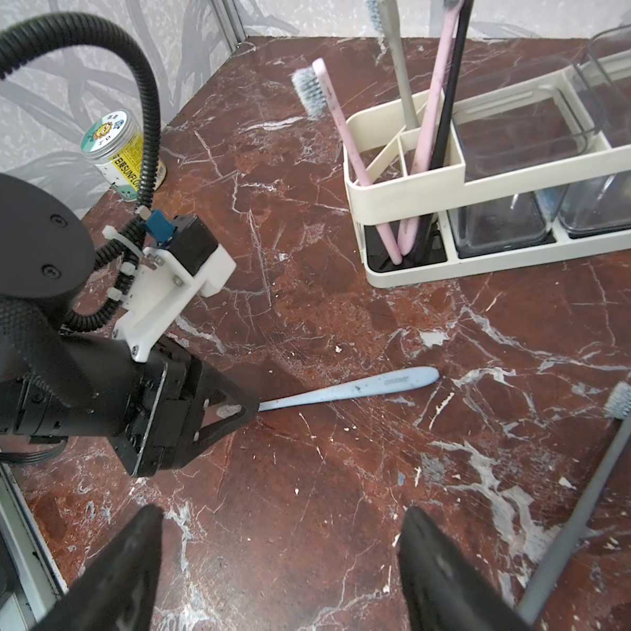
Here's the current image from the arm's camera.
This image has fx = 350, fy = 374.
Tool tip moves 30cm along its heading. Still short of the toothbrush holder at (548, 163) afterwards?
=> no
Compute the up-down displacement of the toothbrush holder at (548, 163) from the gripper's pointing axis in the gripper's own frame. [centimetres]
=> up by 7.0
Please find the distance between the light blue toothbrush at (352, 388) and the gripper's fingertips. [centimetres] Leave out the unit.
=> 20.8
Is the target, the toothbrush holder at (548, 163), left or right of where the fingers are?
=> right
The distance from the gripper fingertips to the grey toothbrush at (592, 491) is what? [centimetres] Leave out the unit.
=> 22.5
